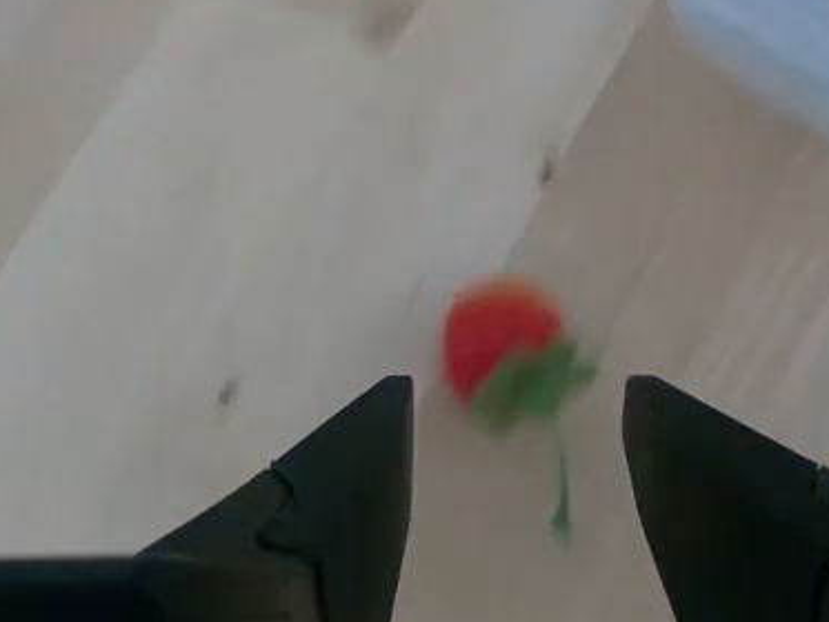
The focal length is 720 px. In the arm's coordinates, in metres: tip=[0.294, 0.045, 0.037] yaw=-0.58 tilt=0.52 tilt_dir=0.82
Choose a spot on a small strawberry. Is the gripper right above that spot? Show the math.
Small strawberry: at (503, 345)
Spot straight below the gripper: (492, 411)
Error right in the picture ≈ 0.001 m
Error up in the picture ≈ 0.013 m
Picture right, in the arm's axes = (cos(yaw), sin(yaw)) = (cos(-0.58), sin(-0.58)) = (0.836, -0.548)
Picture up, in the arm's axes = (-sin(yaw), cos(yaw)) = (0.548, 0.836)
Move = error right * picture right + error up * picture up = 0.001 * (0.836, -0.548) + 0.013 * (0.548, 0.836) = (0.008, 0.010) m
Goal = tip + move = (0.294, 0.045) + (0.008, 0.010) = (0.302, 0.055) m
Length of the move = sqrt(0.008^2 + 0.010^2) = 0.013 m
Lined up (within 0.02 m)? 0.013 < 0.02, so yes
